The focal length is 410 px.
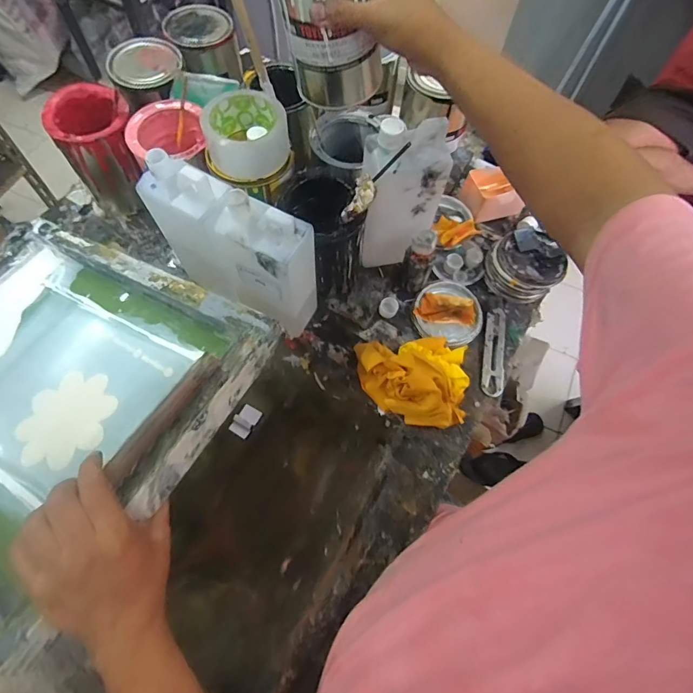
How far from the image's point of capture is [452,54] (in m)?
0.379

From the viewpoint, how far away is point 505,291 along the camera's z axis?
62.9 cm

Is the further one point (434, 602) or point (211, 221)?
point (211, 221)

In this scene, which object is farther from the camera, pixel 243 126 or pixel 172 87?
pixel 172 87

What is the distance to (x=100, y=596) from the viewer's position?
1.023 feet

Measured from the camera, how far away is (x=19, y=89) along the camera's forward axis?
6.255ft

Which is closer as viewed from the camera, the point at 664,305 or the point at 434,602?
the point at 664,305

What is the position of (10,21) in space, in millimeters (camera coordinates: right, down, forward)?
(-1364, -1318, 1658)

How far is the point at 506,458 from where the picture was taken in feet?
4.270

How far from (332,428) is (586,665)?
382 millimetres

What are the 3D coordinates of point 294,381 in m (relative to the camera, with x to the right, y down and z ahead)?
(-0.072, 0.050, 0.573)

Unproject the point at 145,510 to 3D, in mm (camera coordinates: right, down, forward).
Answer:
(-181, 147, 368)

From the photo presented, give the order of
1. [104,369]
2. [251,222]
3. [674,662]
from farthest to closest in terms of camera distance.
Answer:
[104,369] → [251,222] → [674,662]

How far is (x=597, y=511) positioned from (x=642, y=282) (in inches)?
6.06

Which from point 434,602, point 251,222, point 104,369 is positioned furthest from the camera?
point 104,369

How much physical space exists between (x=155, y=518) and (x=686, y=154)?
1.609 meters

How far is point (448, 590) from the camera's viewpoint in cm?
29.4

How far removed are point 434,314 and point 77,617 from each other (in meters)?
0.508

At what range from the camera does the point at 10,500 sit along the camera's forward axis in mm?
417

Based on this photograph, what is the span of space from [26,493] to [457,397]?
50.1 cm

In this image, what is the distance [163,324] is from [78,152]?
281mm

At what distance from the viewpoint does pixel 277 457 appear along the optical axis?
87.9 centimetres

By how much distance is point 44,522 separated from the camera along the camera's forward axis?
307mm
